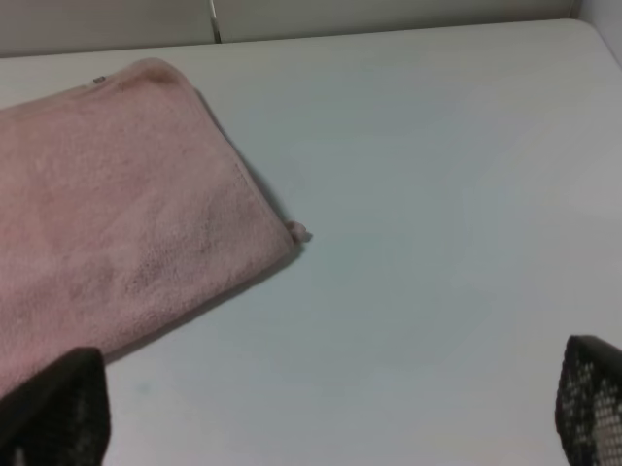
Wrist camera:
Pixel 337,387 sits 392 millimetres from the camera.
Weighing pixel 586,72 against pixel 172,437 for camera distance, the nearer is pixel 172,437.
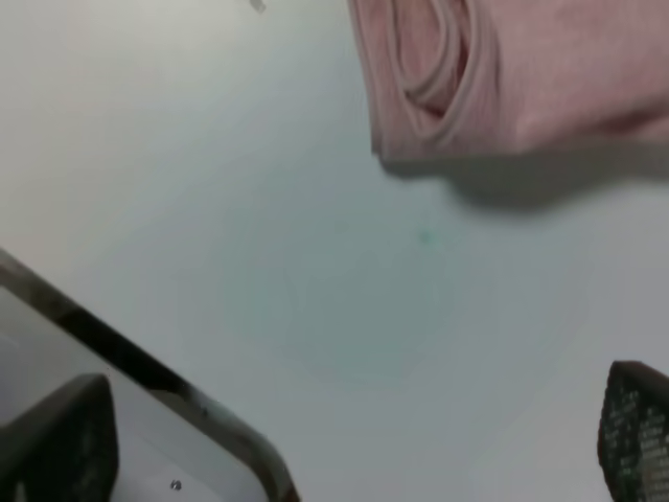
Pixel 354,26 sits 342 millimetres from the camera.
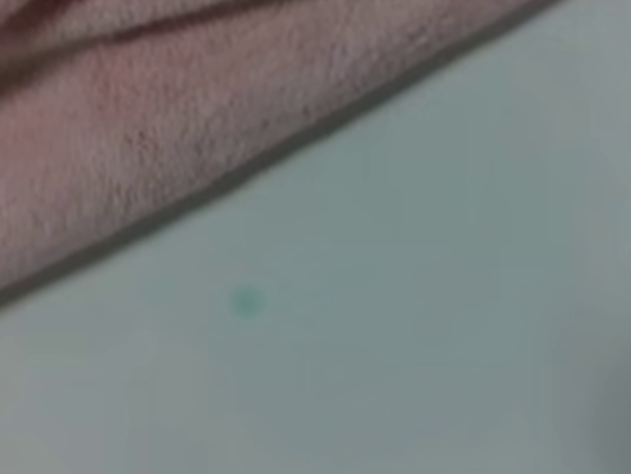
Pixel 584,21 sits 309 millimetres from the camera.
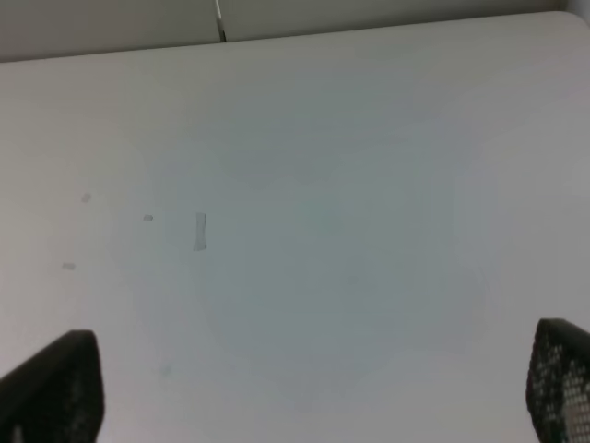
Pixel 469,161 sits 505 millimetres from the camera.
